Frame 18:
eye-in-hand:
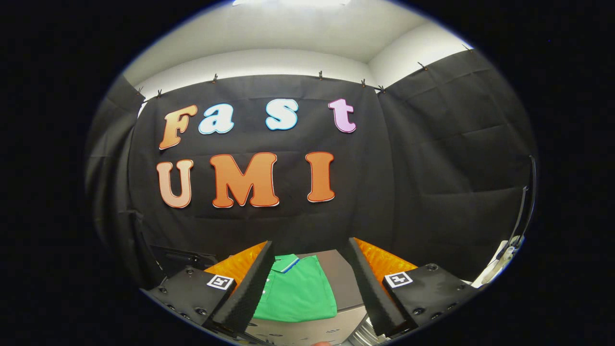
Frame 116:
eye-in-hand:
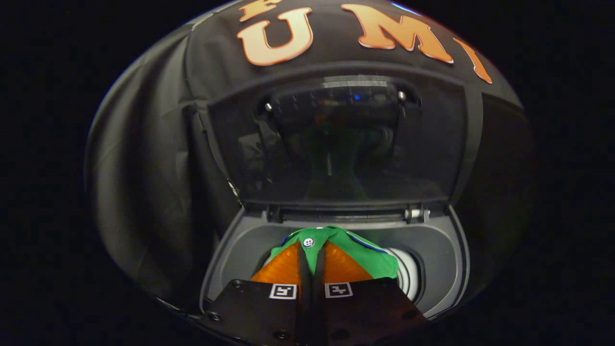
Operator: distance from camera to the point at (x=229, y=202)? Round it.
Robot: 73cm.
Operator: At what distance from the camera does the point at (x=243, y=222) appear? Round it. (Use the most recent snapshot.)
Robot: 37cm.
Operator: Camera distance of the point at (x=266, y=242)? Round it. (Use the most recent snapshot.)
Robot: 34cm.
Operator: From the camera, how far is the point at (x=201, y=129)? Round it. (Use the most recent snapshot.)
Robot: 51cm.
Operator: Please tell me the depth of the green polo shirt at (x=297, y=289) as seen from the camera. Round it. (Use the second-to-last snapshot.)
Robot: 28cm.
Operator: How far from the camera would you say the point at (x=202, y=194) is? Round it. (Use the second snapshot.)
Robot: 60cm.
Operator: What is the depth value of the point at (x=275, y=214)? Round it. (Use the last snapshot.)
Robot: 33cm.
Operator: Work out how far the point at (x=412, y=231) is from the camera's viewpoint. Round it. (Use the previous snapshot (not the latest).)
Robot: 83cm.
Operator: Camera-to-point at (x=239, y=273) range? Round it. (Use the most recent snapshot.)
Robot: 28cm.
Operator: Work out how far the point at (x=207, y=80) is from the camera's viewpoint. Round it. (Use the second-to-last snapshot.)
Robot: 81cm.
